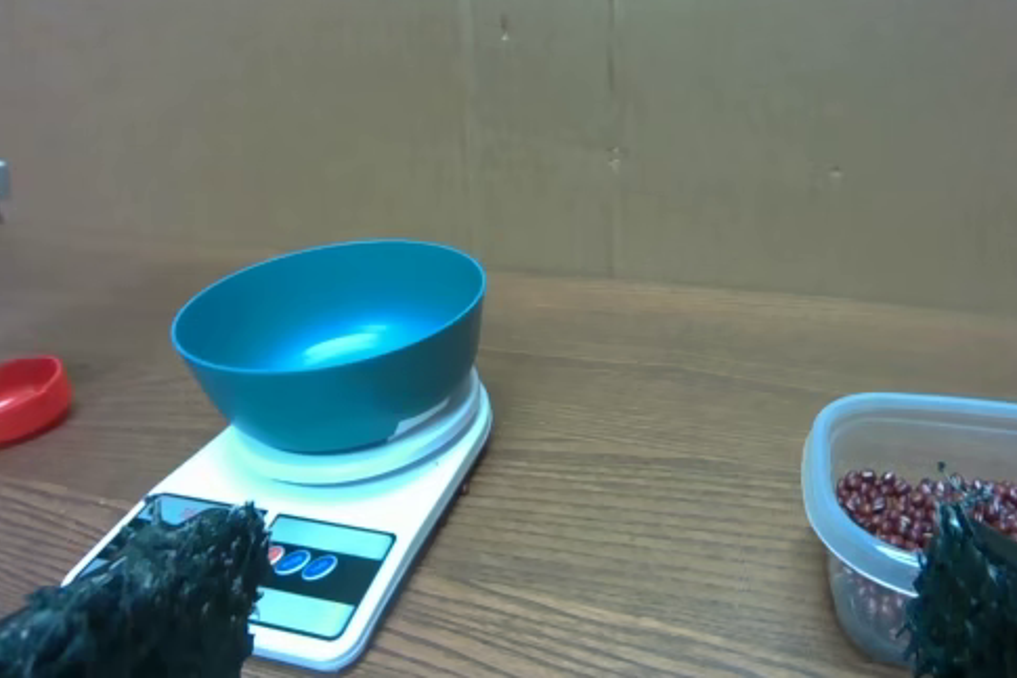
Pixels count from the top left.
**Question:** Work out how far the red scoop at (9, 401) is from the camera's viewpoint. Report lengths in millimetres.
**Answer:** Approx. 445 mm

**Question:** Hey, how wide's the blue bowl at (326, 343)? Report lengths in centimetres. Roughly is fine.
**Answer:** Approx. 14 cm

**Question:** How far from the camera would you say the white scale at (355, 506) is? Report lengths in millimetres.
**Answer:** Approx. 341 mm

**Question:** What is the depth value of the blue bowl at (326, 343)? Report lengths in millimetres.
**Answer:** Approx. 450 mm

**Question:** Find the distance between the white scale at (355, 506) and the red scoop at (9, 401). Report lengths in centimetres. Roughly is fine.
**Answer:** Approx. 29 cm

